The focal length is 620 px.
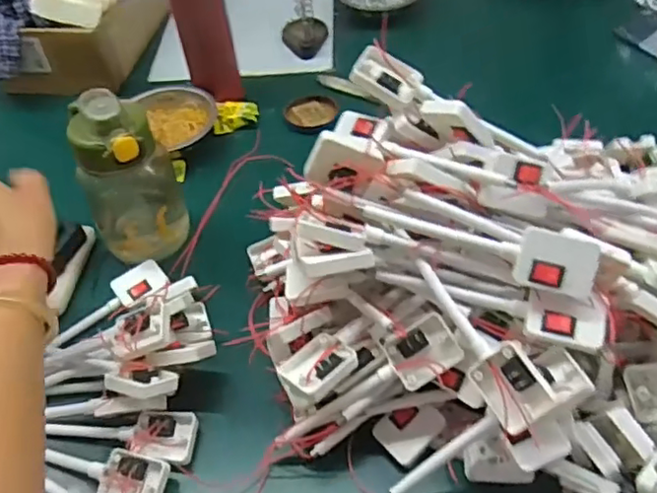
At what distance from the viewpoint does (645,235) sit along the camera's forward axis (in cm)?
43.7

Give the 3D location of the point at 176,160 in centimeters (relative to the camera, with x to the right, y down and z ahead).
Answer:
(-17.3, -9.8, 69.6)

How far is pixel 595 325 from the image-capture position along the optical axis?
1.321ft

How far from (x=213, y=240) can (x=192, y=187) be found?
0.083 meters

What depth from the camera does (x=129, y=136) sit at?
19.72 inches

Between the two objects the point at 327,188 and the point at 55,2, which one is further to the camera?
the point at 55,2

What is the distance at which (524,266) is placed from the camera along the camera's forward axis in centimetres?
39.9

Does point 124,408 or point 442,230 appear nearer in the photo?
point 442,230

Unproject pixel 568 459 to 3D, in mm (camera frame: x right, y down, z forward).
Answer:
(160, 142, 418)

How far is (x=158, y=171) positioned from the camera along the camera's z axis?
576 millimetres

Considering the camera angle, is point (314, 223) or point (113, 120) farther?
point (113, 120)

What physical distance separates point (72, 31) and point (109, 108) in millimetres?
321

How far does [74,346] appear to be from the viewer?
1.712ft

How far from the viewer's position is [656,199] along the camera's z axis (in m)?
0.477

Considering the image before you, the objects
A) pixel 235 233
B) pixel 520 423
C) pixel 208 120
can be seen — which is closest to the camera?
pixel 520 423

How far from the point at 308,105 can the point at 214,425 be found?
16.27 inches

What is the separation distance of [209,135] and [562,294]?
1.543ft

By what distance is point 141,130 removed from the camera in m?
0.527

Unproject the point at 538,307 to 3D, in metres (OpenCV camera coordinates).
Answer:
(0.136, 0.039, 0.407)

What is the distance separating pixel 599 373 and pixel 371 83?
0.264 metres

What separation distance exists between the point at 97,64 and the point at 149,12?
4.82 inches

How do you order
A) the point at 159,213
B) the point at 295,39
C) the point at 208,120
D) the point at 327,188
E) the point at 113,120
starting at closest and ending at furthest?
the point at 327,188, the point at 113,120, the point at 159,213, the point at 208,120, the point at 295,39

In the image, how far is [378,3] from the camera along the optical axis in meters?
0.878
